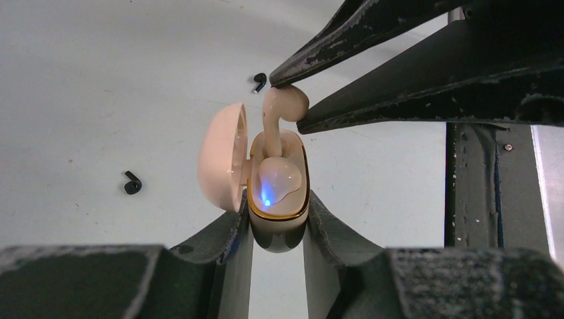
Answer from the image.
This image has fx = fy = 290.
the cream earbud at 279,171 camera distance (metres): 0.10
